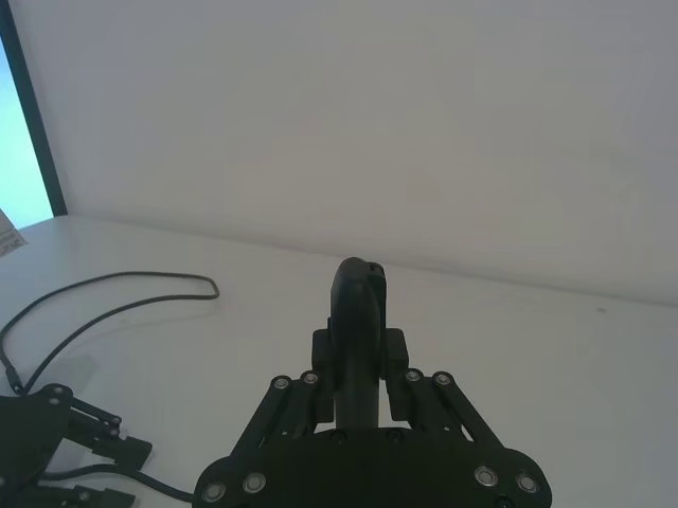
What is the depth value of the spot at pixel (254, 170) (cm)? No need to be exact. 60 cm
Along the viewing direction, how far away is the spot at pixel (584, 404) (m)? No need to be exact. 0.36 m
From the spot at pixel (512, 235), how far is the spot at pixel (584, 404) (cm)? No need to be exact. 23 cm
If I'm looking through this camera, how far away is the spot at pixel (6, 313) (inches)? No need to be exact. 17 in
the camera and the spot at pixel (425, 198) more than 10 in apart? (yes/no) Yes
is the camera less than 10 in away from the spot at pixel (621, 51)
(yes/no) No
